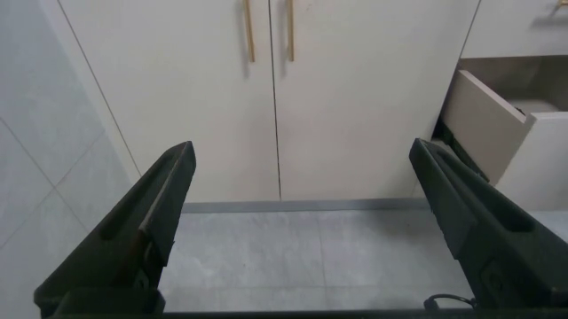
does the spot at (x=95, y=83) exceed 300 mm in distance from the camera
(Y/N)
Y.
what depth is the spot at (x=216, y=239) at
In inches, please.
It's 40.3 in away.
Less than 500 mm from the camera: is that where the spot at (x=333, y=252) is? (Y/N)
N.
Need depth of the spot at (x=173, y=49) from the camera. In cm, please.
I'd say 61.5 cm.
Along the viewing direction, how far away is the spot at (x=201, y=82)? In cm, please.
The camera is 66.8 cm from the spot at (x=201, y=82).
